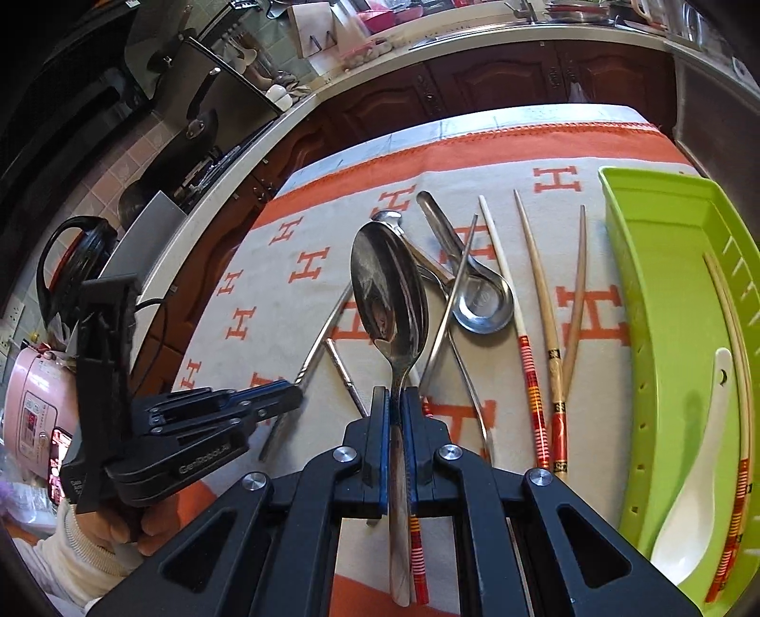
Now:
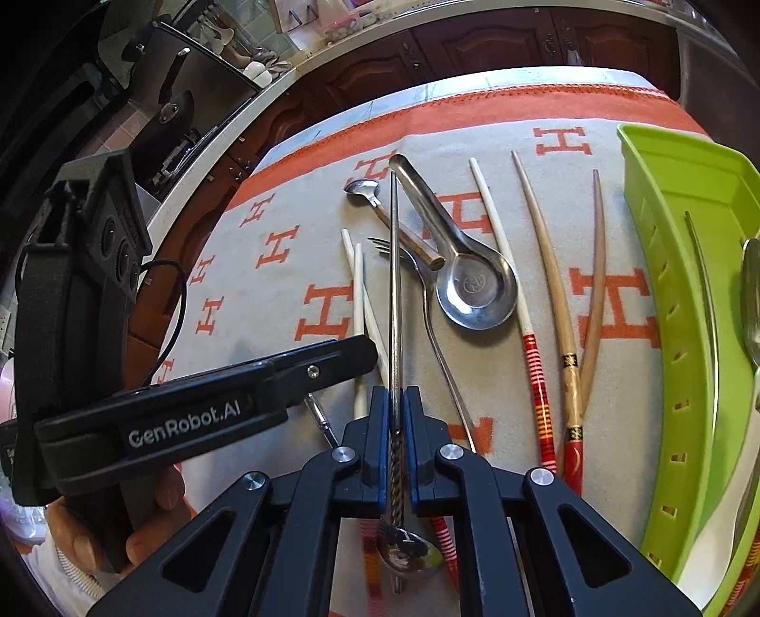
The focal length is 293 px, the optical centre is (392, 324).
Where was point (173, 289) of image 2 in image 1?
[196, 299]
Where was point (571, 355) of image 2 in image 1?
[555, 349]
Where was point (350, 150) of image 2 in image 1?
[373, 181]
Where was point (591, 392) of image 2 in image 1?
[572, 379]
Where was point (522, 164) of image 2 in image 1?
[522, 202]
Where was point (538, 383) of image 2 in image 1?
[530, 371]
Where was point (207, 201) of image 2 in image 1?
[232, 219]
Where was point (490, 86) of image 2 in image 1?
[497, 125]
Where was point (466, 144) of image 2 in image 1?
[476, 182]
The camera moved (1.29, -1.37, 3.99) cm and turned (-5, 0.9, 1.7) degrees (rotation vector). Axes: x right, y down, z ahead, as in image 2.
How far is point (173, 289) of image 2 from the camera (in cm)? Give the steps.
Same point in image 1: (196, 299)
Lens distortion: too large to triangulate
Depth ≈ 41.7 cm
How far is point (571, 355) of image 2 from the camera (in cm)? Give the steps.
Same point in image 1: (555, 349)
Lens distortion: too large to triangulate
Depth ≈ 10.7 cm
